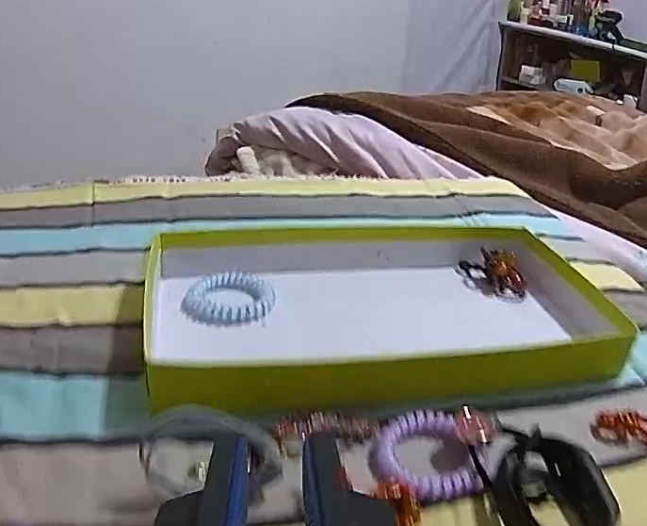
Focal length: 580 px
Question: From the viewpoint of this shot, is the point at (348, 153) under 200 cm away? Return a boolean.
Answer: True

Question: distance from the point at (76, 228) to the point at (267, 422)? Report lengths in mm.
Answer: 277 mm.

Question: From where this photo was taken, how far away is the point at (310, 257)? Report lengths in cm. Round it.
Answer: 41 cm.

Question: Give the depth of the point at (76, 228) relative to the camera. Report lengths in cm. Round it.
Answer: 45 cm.

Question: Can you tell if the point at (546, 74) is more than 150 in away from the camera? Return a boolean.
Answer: False

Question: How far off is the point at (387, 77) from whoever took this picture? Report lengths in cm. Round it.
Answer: 202 cm.

